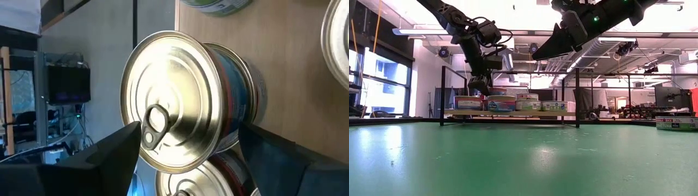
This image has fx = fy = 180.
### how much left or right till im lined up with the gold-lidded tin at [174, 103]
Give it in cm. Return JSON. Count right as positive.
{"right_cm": -1.1}

